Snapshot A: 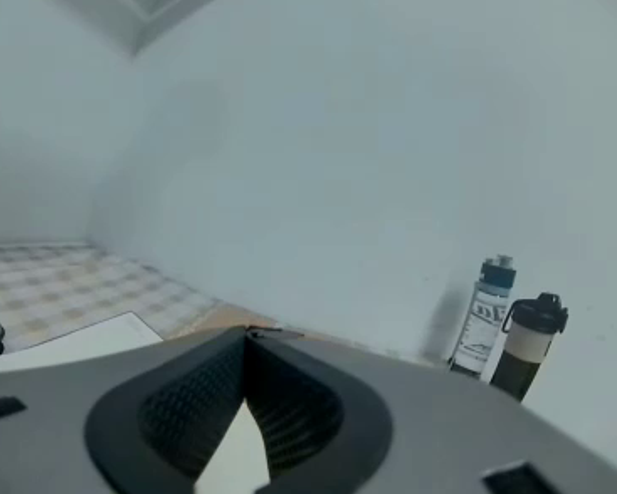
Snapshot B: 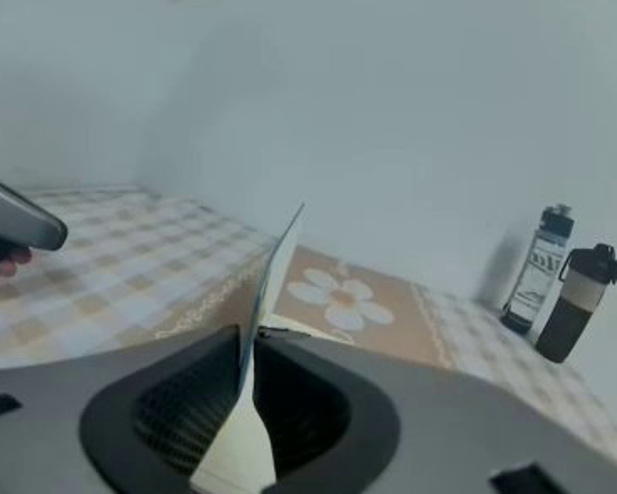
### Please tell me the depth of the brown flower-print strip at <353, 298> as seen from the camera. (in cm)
44.8 cm

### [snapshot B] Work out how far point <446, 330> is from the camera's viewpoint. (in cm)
42.6 cm

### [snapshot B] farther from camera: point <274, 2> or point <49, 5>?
Point <274, 2>

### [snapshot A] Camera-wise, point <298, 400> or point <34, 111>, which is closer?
Point <298, 400>

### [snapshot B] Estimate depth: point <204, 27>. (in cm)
53.9 cm

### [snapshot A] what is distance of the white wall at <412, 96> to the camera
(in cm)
54.9 cm

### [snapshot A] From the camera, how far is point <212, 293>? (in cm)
61.9 cm

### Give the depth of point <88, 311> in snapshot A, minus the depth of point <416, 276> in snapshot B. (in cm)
-26.4 cm

